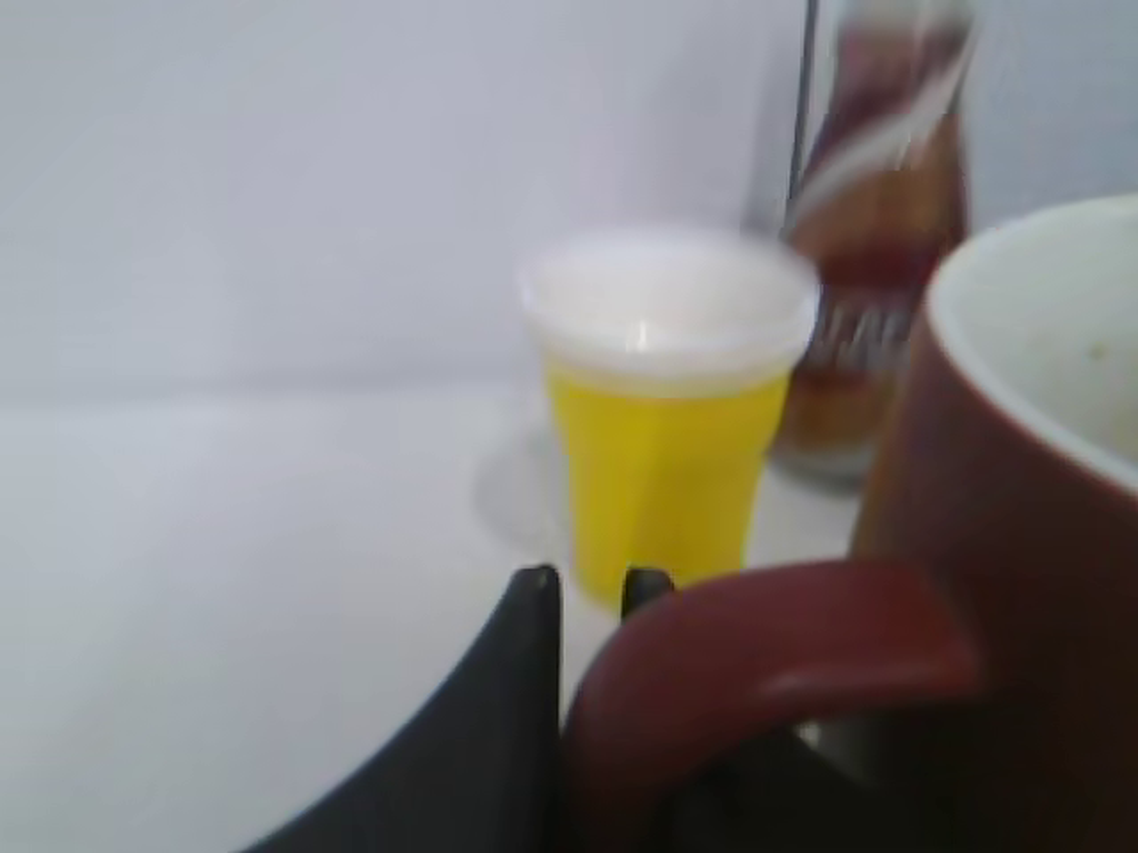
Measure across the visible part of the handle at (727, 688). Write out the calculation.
True size ≈ 3.5 cm
Opposite edges: (564, 763), (938, 592)
Apparent size = √((938 - 564)² + (763 - 592)²) = 411 px
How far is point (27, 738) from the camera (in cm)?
20.4
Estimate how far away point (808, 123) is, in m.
0.29
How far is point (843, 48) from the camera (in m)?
0.24
